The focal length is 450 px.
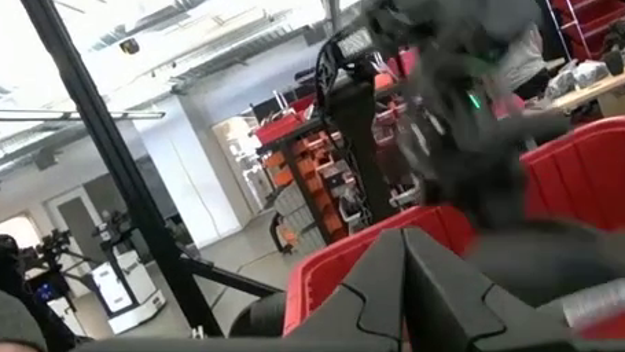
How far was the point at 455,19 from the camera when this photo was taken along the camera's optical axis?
335 mm

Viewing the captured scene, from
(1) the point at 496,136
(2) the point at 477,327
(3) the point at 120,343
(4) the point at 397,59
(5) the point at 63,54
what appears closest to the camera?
(3) the point at 120,343

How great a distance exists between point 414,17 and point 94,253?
4642 mm

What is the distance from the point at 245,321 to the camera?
0.776 metres

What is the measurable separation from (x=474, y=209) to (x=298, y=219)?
248.8cm

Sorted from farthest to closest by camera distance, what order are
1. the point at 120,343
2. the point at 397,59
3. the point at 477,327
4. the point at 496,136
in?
the point at 397,59
the point at 496,136
the point at 477,327
the point at 120,343

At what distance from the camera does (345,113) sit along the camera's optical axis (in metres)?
0.659

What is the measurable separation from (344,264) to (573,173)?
30.0 cm

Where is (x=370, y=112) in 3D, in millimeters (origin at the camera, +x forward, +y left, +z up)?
(671, -89, 97)

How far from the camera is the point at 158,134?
5013 mm

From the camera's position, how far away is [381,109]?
7.561ft

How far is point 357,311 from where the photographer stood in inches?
2.52

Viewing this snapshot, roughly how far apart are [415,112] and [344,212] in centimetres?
216.4

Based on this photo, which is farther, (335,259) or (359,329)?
(335,259)

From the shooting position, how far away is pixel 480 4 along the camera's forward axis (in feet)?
1.077

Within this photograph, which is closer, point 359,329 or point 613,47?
point 359,329

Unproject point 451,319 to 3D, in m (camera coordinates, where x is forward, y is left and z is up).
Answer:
(0.065, -0.021, -0.021)

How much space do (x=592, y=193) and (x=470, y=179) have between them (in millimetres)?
260

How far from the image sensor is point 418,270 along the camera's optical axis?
0.082 metres

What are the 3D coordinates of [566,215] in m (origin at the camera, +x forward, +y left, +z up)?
(0.518, -0.314, -0.049)

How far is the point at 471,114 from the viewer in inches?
14.26

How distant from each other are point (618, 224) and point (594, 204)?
42 millimetres

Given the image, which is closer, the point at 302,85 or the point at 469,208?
the point at 469,208
